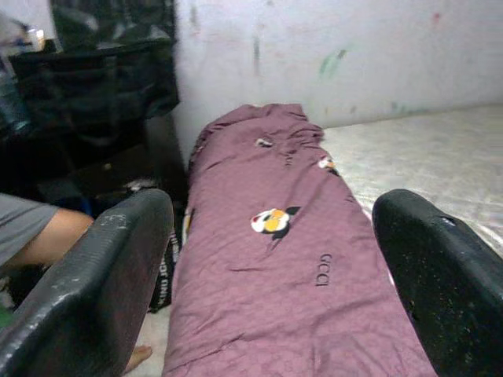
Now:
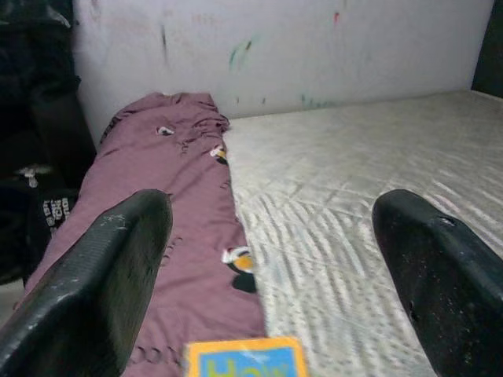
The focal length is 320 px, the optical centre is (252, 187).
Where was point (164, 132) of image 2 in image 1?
[262, 144]
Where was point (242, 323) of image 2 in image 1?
hidden
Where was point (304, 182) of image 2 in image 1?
[436, 195]
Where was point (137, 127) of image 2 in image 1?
[234, 140]
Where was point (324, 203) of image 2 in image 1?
[472, 217]
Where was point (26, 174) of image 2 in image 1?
[133, 187]
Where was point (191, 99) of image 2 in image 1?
[282, 110]
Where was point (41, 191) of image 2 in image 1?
hidden
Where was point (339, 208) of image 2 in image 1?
[495, 223]
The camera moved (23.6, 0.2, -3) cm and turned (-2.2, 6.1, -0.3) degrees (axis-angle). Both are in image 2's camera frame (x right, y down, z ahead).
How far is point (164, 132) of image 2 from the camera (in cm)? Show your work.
In image 1: (262, 144)
Lens distortion: small
Without the rotation = (262, 144) rotated by (2.2, -6.1, 0.3) degrees = (228, 131)
Parallax in x = 228 - 164 = 64 px
Pixels from centre = 228 - 252 = -24 px
Depth = (focal length × move right - pixels from centre × move ahead) / parallax = (320 × 23.6 - (-24) × (-3)) / 64 = (7552 - 72) / 64 = 7480 / 64 = 116.9 cm
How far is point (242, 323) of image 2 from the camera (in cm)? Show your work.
In image 1: hidden, so can't triangulate
Depth by eye ≈ 48.9 cm
